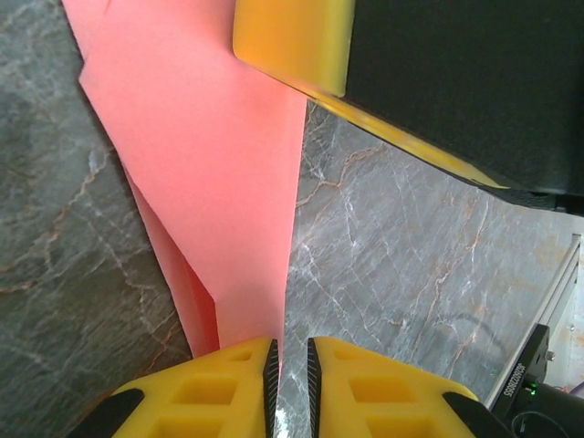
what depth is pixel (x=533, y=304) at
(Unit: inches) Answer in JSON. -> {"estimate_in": 13.9}
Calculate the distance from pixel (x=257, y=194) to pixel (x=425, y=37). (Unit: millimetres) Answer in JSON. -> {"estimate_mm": 54}
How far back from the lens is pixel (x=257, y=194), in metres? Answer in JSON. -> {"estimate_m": 0.093}
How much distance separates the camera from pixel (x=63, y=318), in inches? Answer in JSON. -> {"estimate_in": 2.6}
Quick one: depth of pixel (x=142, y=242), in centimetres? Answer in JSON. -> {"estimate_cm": 7.5}
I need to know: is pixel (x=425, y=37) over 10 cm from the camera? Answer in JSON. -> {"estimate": false}
